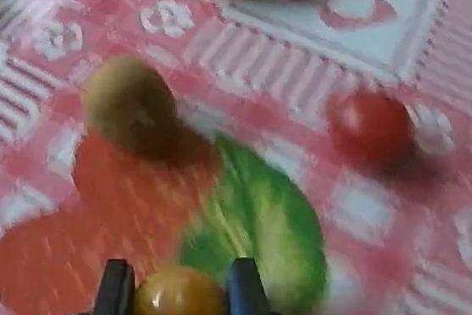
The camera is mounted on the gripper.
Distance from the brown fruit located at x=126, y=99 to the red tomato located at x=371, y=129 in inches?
2.6

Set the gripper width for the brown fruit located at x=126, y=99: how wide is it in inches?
1.2

